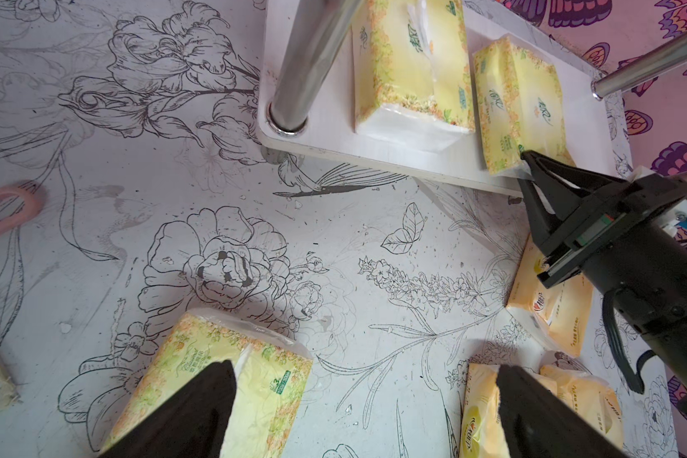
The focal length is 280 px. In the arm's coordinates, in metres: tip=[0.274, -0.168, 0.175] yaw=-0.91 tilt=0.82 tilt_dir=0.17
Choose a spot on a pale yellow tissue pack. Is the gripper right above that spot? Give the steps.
Pale yellow tissue pack: pixel (414, 101)
Where the gripper would land: (278, 327)
Gap right in the picture ≈ 0.062 m
Gap up in the picture ≈ 0.150 m
Picture right, in the arm's axes = (cos(yaw), sin(yaw)) = (cos(-0.91), sin(-0.91)) = (0.614, -0.790)
Picture up, in the arm's axes = (-sin(yaw), cos(yaw)) = (0.790, 0.614)
Move = gap right × picture right + gap up × picture up = 0.062 × (0.614, -0.790) + 0.150 × (0.790, 0.614) = (0.157, 0.043) m
New position = tip + move = (0.274, -0.168) + (0.157, 0.043) = (0.431, -0.125) m
Length of the move = √(0.157² + 0.043²) = 0.163 m
Lined up (within 0.02 m)? 0.163 ≥ 0.02, so no
